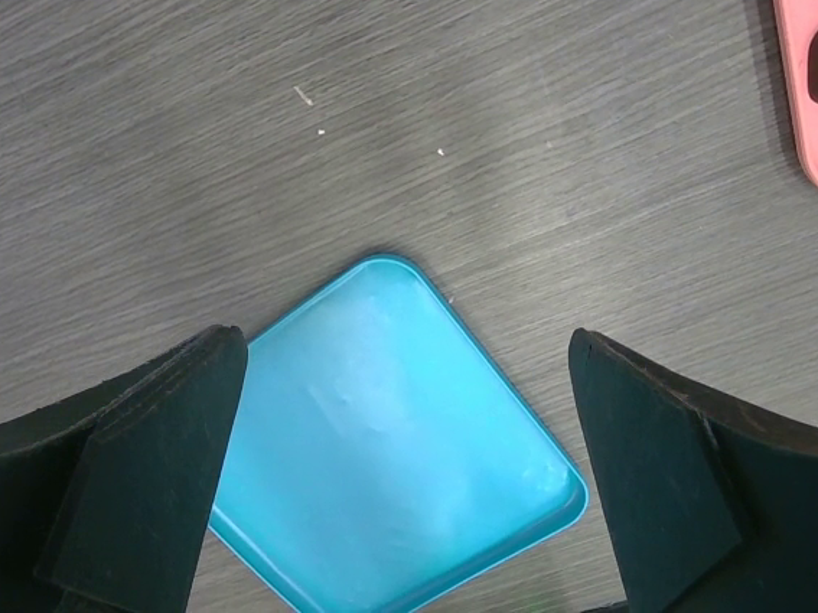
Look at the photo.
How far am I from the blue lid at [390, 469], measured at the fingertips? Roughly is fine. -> Around 19 centimetres to the blue lid at [390, 469].
